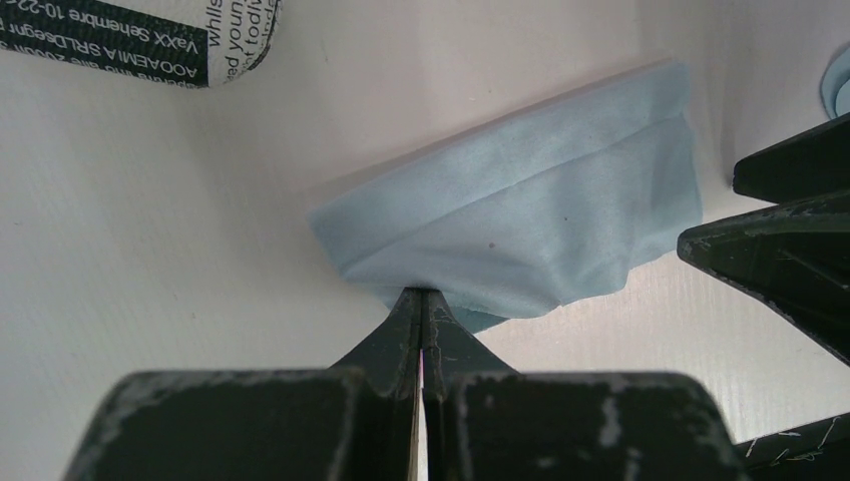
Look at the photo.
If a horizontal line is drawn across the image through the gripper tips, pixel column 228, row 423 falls below it.
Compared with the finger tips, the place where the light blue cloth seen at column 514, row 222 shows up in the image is higher.
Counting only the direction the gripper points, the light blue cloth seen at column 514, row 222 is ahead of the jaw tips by 2.0 cm.
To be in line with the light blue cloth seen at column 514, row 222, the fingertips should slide 3.2 cm to the right.
